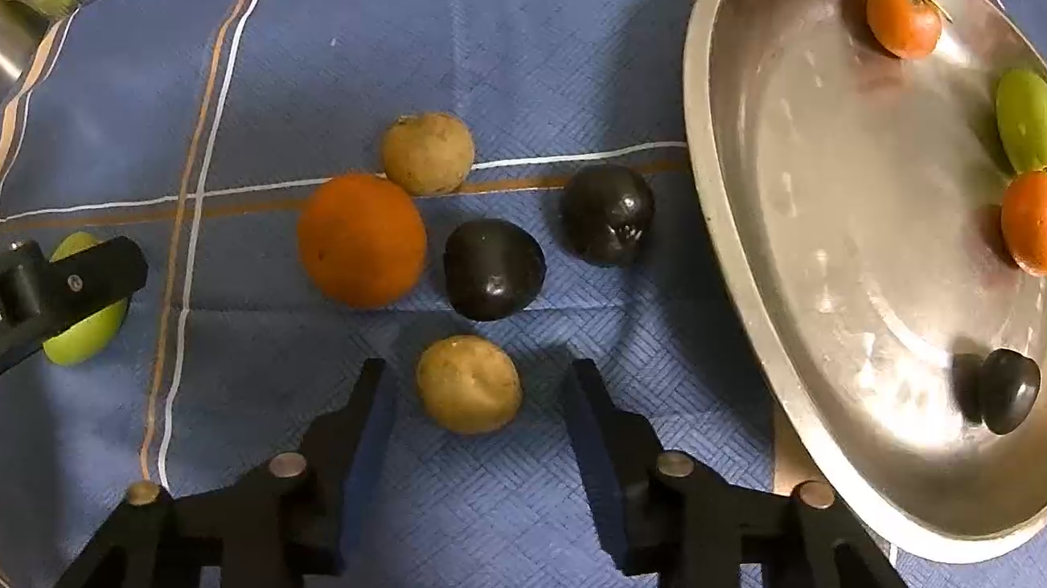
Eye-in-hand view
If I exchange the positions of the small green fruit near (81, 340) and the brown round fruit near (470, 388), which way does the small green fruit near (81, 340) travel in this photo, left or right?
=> Right.
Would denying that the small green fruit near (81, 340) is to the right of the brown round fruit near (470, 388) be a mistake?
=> No.
